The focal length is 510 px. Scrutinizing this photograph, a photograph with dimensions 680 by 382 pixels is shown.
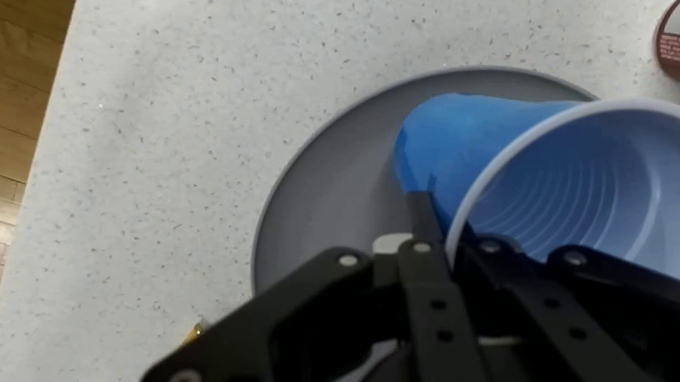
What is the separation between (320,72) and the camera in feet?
0.951

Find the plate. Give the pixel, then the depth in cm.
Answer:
(321,203), 31.6 cm

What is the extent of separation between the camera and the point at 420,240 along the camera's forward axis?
133 mm

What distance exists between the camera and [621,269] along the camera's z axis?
0.118 metres

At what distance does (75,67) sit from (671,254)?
29.1 centimetres

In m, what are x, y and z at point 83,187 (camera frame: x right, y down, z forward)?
(-0.154, -0.002, 0.307)

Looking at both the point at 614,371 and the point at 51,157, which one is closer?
the point at 614,371

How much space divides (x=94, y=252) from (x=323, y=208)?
0.147 m

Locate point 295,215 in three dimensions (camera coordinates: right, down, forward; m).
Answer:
(-0.027, 0.015, 0.316)

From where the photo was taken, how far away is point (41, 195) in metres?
0.308

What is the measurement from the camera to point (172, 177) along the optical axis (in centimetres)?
30.9

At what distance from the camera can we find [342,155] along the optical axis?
303mm

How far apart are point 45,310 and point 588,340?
34.7 centimetres

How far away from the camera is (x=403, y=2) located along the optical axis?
0.278 metres

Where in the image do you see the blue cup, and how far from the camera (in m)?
[592, 183], 0.199 m

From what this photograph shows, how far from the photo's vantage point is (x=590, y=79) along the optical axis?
0.993 ft

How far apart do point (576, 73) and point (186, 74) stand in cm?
22.6

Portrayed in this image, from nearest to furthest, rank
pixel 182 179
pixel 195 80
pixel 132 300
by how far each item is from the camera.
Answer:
pixel 195 80
pixel 182 179
pixel 132 300

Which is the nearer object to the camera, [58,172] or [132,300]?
[58,172]
